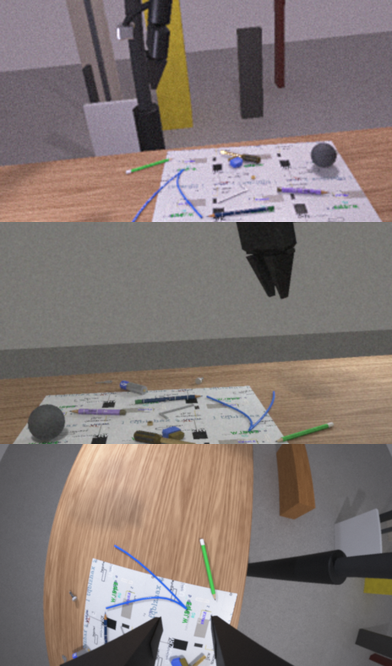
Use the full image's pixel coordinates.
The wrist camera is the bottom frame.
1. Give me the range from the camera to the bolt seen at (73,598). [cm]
31.0cm.
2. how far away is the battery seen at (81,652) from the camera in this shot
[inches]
11.5in.
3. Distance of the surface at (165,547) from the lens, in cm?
33.5cm.
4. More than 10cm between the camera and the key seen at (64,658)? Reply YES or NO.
YES.
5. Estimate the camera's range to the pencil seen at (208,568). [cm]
32.4cm.
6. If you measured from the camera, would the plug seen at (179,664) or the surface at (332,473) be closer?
The plug seen at (179,664).
